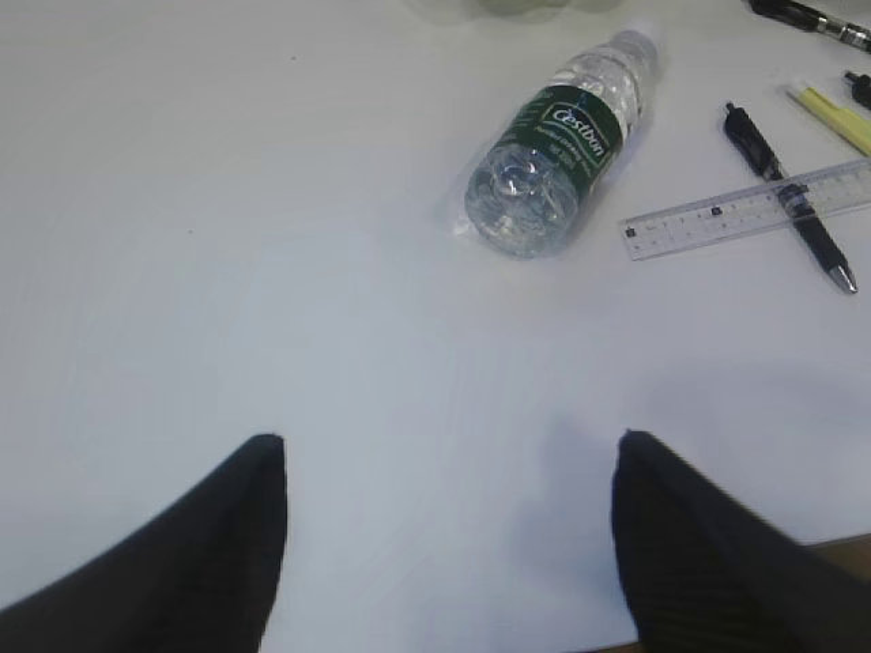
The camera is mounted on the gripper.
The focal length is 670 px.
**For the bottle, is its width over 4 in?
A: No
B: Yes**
A: No

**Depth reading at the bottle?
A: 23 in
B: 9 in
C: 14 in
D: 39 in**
C: 14 in

